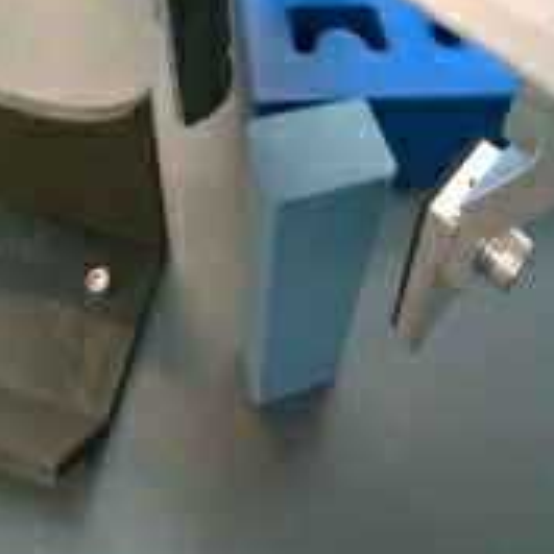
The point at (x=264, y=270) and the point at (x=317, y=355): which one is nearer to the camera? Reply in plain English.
The point at (x=264, y=270) is closer.
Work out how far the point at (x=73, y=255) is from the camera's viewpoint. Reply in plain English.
It's roughly 234 millimeters from the lens.
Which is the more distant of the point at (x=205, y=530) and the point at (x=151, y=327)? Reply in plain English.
The point at (x=151, y=327) is further away.
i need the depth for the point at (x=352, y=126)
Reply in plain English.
Roughly 150 millimeters from the viewpoint.
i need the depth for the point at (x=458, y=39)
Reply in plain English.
Somewhere near 270 millimeters.
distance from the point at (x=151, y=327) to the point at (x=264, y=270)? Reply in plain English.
My estimate is 93 millimeters.
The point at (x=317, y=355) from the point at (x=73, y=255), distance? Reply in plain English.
approx 123 millimeters
